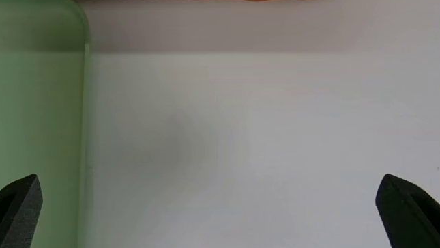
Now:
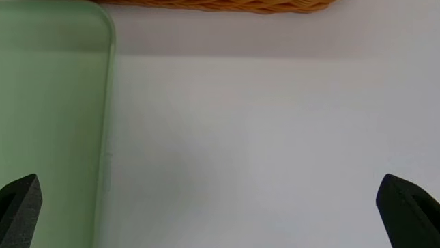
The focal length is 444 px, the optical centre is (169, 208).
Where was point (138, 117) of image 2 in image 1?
[120, 125]
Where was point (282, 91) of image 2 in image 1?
[278, 90]
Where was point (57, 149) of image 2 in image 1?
[32, 164]
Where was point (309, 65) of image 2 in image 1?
[308, 60]
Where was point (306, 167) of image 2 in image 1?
[306, 175]
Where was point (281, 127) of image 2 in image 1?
[278, 132]
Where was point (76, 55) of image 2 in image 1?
[46, 55]
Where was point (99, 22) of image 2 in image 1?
[71, 17]
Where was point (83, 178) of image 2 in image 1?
[63, 196]
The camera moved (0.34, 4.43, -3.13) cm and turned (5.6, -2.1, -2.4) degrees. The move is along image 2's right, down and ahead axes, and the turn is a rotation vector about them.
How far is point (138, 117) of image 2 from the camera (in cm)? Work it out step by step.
In image 1: (120, 125)
Lens distortion: small
Corrected for the turn = (120, 125) rotated by (-5.6, 2.1, 2.4) degrees = (140, 168)
Shift in y = 168 - 117 = 51 px
Pixels from centre = 168 - 208 = -40 px
Depth = (focal length * move down - pixels from centre * move ahead) / shift = (444 * 4.43 - (-40) * (-3.13)) / 51 = (1966.92 - 125.2) / 51 = 1841.72 / 51 = 36.1 cm
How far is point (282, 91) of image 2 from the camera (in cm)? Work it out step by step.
In image 1: (278, 90)
Lens distortion: small
Corrected for the turn = (278, 90) rotated by (-5.6, 2.1, 2.4) degrees = (297, 139)
Shift in y = 139 - 91 = 48 px
Pixels from centre = 139 - 208 = -69 px
Depth = (focal length * move down - pixels from centre * move ahead) / shift = (444 * 4.43 - (-69) * (-3.13)) / 48 = (1966.92 - 215.97) / 48 = 1750.95 / 48 = 36.5 cm
